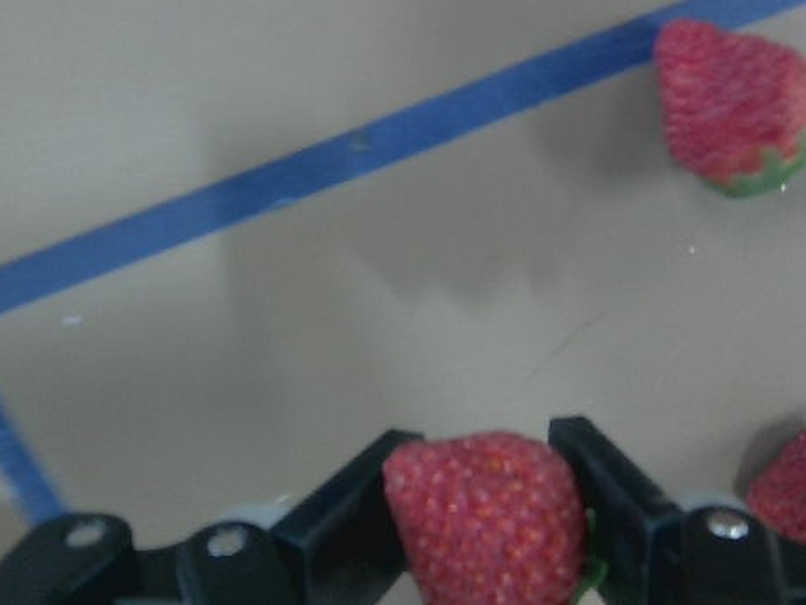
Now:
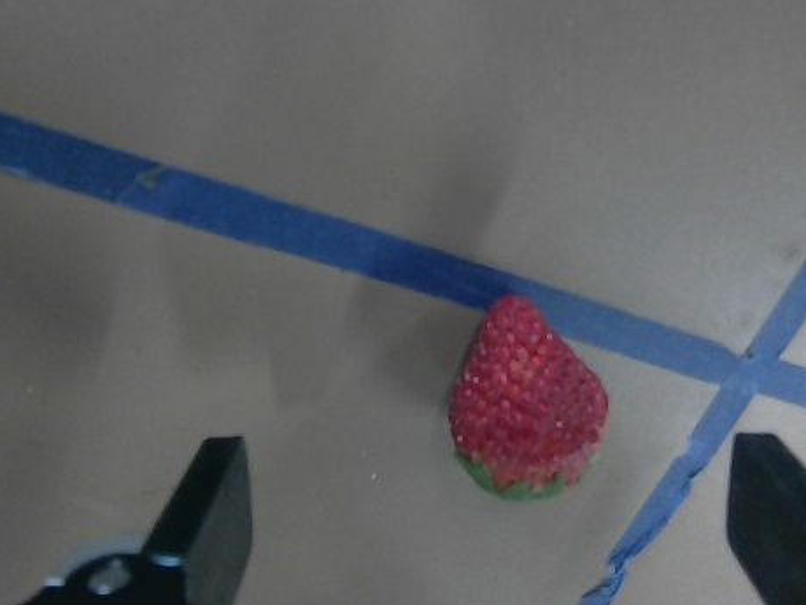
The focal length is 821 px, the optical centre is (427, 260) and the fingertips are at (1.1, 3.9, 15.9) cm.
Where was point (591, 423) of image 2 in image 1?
out of view
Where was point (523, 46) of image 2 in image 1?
out of view
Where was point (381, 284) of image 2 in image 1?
[571, 96]
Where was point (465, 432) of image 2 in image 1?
[708, 169]
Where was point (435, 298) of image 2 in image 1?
[615, 76]
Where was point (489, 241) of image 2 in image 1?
out of view
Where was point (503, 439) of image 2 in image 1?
[741, 150]
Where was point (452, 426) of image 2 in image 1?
[695, 173]
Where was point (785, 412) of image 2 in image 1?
out of view
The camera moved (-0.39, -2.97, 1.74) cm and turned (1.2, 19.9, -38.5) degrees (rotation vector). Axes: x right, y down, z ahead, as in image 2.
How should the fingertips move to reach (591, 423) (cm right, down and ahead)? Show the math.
Match in image 1: out of view, so can't triangulate
Depth by eye ≈ 15.8 cm
Right of the camera = (x - centre x) × depth / focal length = (591 - 427) × 15.8 / 821 = 3.2 cm
Down from the camera = (y - centre y) × depth / focal length = (423 - 260) × 15.8 / 821 = 3.1 cm
Offset = (right, down, depth) - fingertips = (3.2, 3.1, 15.8) - (1.1, 3.9, 15.9) = (2.1, -0.8, -0.1) cm
Is that point where the fingertips would close? maybe
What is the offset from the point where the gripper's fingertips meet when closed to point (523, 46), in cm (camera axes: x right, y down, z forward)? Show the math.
Match in image 1: out of view, so can't triangulate
Depth by eye ≈ 14.5 cm
Right of the camera = (x - centre x) × depth / focal length = (523 - 427) × 14.5 / 821 = 1.7 cm
Down from the camera = (y - centre y) × depth / focal length = (46 - 260) × 14.5 / 821 = -3.8 cm
Offset = (right, down, depth) - fingertips = (1.7, -3.8, 14.5) - (1.1, 3.9, 15.9) = (0.6, -7.7, -1.4) cm
Is that point where the fingertips would close? no
